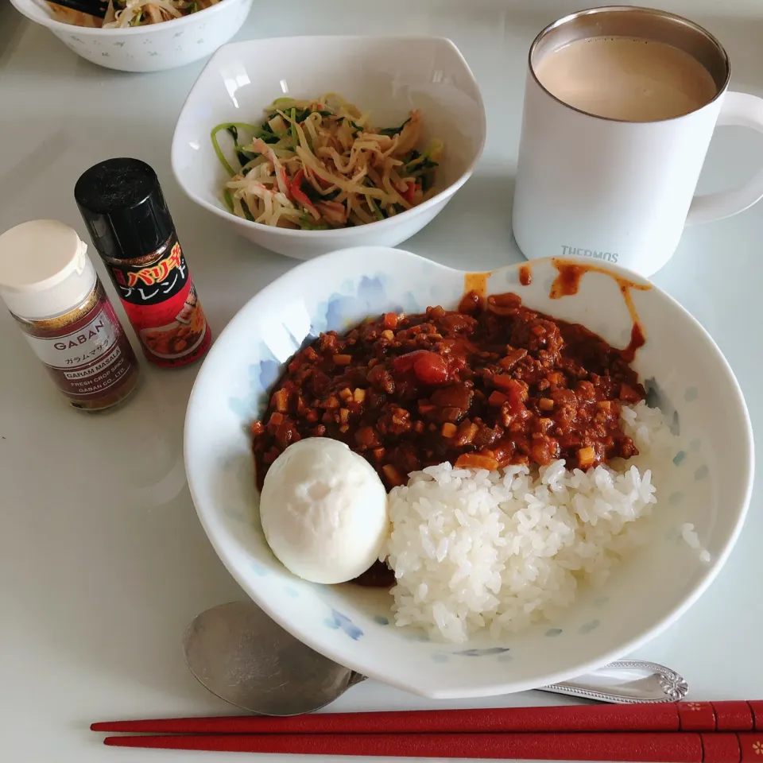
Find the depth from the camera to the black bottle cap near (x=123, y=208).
41.8 centimetres

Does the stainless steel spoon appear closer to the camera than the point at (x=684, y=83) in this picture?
yes

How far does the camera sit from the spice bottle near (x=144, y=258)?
44.0 centimetres

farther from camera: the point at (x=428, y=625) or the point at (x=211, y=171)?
the point at (x=211, y=171)

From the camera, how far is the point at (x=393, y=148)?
55.6 centimetres

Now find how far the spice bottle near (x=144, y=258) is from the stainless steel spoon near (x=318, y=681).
18.1 centimetres

